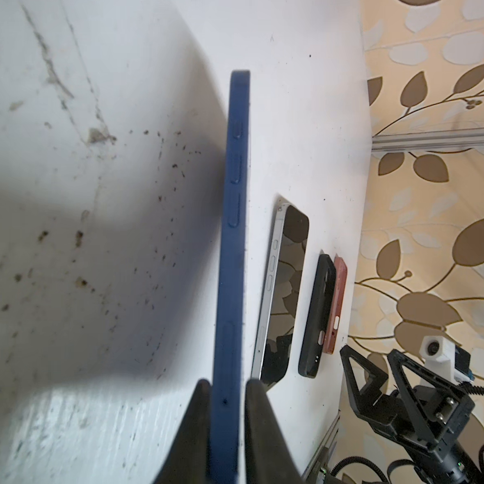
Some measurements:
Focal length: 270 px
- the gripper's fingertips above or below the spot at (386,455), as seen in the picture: above
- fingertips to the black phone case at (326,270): 33.3 cm
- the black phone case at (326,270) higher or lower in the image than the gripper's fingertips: higher
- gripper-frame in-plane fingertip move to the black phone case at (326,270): right 14.2 cm; down 12.8 cm
